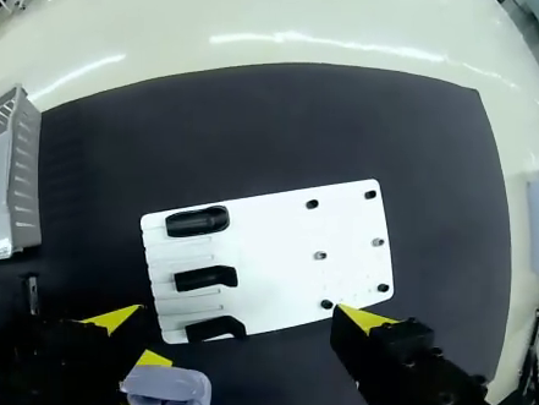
Operator: How broad is the white board in centimeters? Leave out the unit.
Robot: 15.5
Operator: Give me the depth of the white board. In centimeters, please. Leave out the unit.
Robot: 28.9
